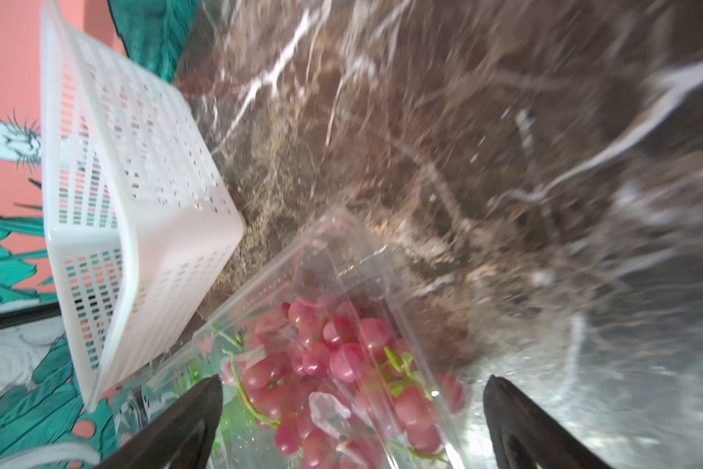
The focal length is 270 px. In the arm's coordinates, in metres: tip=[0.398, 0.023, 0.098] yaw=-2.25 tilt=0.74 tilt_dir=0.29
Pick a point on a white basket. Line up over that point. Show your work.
White basket: pixel (141, 217)
Where the gripper would land: (432, 322)
Error right in the image ≈ -0.148 m
Error up in the image ≈ 0.057 m
Image right, in the arm's axes = (cos(yaw), sin(yaw)) = (cos(-2.25), sin(-2.25)) = (-0.628, -0.778)
Image up, in the arm's axes = (-sin(yaw), cos(yaw)) = (0.778, -0.628)
Move = error right × image right + error up × image up = -0.148 × (-0.628, -0.778) + 0.057 × (0.778, -0.628) = (0.137, 0.079) m
New position = tip + move = (0.398, 0.023) + (0.137, 0.079) = (0.535, 0.102) m
Length of the move = √(0.137² + 0.079²) = 0.158 m
Lined up before the move (within 0.02 m)? 0.158 ≥ 0.02, so no
